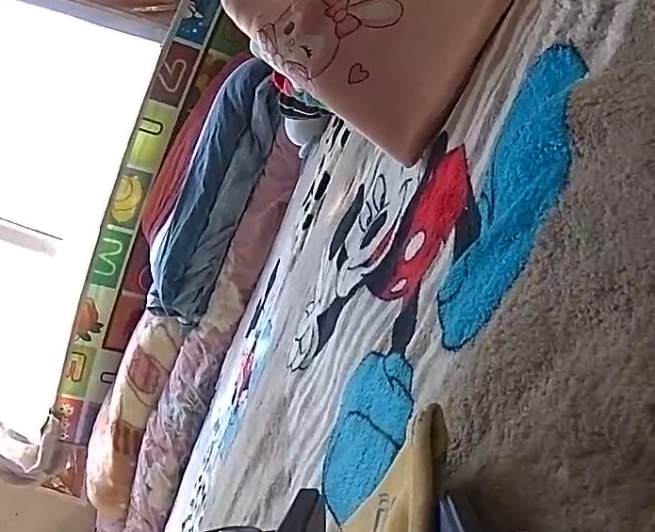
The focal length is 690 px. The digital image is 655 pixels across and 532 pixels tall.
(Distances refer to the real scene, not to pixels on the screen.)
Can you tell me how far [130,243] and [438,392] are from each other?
66.98 inches

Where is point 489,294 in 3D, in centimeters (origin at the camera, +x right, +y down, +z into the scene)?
(4.6, 0.8, 19.5)

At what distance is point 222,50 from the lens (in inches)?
66.66

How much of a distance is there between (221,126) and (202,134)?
0.094 metres

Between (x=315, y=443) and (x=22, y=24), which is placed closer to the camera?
(x=315, y=443)

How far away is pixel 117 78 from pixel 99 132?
0.521 ft

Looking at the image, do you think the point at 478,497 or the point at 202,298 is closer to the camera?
the point at 478,497

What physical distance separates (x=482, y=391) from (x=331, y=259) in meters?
0.339

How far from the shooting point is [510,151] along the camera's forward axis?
222 millimetres

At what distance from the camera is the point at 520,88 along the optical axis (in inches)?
9.43

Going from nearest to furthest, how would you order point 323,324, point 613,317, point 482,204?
point 613,317
point 482,204
point 323,324

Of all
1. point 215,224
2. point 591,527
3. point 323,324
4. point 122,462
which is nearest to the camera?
point 591,527

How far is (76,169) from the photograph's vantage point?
1910mm

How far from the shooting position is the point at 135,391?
1556 mm

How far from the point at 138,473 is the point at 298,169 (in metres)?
0.817

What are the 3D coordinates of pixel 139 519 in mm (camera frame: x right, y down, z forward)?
(-457, 591, 1551)

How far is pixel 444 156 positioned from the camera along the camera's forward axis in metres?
0.328

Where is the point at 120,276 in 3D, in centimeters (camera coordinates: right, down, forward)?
(-55.8, 2.1, 183.6)

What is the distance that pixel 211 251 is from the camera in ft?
4.522

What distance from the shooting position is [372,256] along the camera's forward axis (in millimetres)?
393

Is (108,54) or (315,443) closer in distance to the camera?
(315,443)

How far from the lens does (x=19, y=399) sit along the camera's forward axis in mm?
1944

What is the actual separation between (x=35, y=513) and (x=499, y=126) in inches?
91.27
